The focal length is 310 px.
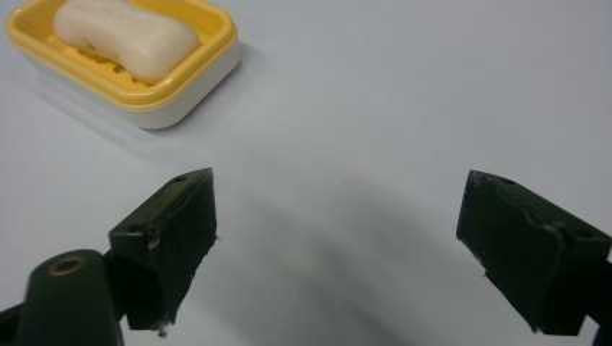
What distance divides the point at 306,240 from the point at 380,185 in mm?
57

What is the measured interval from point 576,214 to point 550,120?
7.4 centimetres

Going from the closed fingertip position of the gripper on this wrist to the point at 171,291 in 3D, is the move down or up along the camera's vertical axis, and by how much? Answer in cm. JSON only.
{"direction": "down", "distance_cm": 1.8}

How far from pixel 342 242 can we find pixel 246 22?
7.89 inches

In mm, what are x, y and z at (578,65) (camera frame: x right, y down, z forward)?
(223, -88, 253)

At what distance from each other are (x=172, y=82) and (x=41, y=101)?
0.109 meters

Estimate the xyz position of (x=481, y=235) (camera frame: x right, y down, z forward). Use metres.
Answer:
(0.047, 0.017, 0.084)

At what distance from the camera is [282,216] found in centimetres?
17.7

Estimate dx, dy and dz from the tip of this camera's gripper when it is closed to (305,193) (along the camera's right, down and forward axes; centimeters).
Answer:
(-0.9, 0.4, 7.2)

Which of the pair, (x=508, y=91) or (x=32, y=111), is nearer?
(x=32, y=111)

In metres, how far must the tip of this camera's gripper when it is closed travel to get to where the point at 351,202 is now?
0.074

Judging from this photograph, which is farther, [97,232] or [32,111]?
[32,111]

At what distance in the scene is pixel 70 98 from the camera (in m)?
0.212

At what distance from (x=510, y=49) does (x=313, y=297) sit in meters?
0.256

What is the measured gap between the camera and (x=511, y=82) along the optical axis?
24.0 cm

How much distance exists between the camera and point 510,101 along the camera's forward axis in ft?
0.754

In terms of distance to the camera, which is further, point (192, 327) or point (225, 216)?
point (225, 216)

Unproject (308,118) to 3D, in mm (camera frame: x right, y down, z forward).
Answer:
(2, -37, 213)

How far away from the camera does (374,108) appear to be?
0.220 meters

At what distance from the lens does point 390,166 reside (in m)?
0.197

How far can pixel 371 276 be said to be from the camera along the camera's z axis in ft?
0.535

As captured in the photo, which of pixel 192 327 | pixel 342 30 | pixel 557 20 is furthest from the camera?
pixel 557 20

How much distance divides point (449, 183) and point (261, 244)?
119 mm

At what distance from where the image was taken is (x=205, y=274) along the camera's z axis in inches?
6.29

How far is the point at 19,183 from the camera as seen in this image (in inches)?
7.06

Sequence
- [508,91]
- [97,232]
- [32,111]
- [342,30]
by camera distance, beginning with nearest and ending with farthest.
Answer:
[97,232] → [32,111] → [508,91] → [342,30]

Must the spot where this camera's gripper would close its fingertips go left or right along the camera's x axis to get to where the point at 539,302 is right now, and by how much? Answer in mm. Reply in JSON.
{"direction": "right", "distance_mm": 41}
